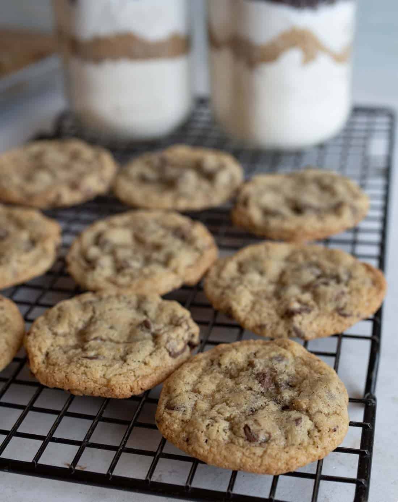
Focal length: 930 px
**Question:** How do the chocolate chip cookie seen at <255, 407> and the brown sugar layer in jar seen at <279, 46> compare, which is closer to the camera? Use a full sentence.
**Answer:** Checking the chocolate chip cookie seen at <255, 407> against the brown sugar layer in jar seen at <279, 46>, the one with less depth is the chocolate chip cookie.

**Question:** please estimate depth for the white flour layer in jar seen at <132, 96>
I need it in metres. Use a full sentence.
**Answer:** From where the picture was taken, the white flour layer in jar seen at <132, 96> is about 0.634 m away.

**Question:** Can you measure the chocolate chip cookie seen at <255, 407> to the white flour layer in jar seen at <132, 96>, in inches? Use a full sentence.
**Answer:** The 3D distance between the chocolate chip cookie seen at <255, 407> and the white flour layer in jar seen at <132, 96> comes to 11.1 in.

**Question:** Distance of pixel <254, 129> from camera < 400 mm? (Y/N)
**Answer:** N

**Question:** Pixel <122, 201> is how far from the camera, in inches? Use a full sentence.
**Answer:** Seen from the camera, pixel <122, 201> lies at a depth of 23.1 in.

